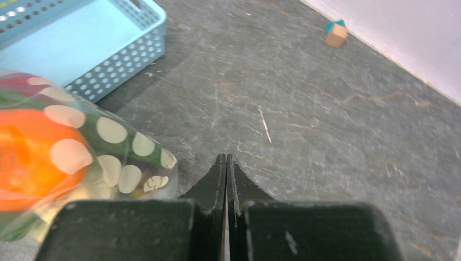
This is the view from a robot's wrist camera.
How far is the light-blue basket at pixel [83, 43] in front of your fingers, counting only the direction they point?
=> 30.4cm
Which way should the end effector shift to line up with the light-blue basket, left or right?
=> Left
